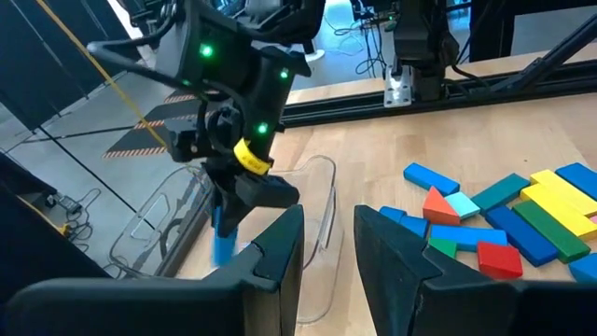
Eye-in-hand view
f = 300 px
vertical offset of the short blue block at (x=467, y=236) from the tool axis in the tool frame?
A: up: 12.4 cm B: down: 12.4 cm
B: down: 12.4 cm

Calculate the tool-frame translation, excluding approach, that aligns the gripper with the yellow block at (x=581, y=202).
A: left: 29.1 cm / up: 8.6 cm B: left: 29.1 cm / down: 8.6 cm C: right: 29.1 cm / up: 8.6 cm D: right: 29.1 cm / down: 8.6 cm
D: right: 29.1 cm / down: 8.6 cm

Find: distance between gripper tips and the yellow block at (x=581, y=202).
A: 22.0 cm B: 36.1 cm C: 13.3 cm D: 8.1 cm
B: 36.1 cm

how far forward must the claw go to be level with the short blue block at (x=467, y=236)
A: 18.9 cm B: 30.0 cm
A: 18.9 cm

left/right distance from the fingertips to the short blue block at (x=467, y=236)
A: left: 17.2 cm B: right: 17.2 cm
B: right: 17.2 cm

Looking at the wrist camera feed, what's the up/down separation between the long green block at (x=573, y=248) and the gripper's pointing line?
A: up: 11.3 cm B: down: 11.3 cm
B: down: 11.3 cm

